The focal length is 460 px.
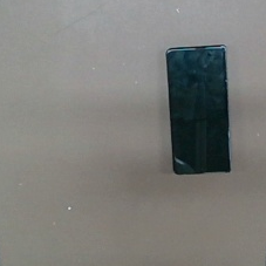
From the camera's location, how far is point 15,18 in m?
0.547

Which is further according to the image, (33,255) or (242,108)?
(33,255)

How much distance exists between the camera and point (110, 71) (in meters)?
0.553

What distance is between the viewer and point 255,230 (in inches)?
23.03

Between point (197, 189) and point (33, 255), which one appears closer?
point (197, 189)

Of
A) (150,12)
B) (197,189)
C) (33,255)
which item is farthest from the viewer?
(33,255)

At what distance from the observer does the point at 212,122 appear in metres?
0.552

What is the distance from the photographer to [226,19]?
20.68 inches

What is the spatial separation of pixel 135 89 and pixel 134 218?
16.7cm

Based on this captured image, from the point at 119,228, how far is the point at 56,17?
27.7cm

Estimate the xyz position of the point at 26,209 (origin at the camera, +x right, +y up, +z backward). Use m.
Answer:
(-0.135, -0.096, -0.605)

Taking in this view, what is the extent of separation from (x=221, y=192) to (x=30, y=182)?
24.4 cm

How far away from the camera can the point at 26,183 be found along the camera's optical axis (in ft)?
1.956

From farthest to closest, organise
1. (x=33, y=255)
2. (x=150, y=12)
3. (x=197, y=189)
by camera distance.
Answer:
(x=33, y=255) → (x=197, y=189) → (x=150, y=12)

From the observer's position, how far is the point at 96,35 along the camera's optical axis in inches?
21.41

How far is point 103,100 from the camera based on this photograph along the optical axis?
1.843ft

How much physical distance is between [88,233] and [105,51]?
0.237 metres

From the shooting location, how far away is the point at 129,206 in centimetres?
59.2

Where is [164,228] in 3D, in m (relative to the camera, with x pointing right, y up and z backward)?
(0.042, -0.122, -0.595)

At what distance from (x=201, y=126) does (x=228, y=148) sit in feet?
0.141

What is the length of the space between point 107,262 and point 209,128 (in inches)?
8.79

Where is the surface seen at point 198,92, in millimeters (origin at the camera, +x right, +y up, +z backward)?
(80, 50, -545)
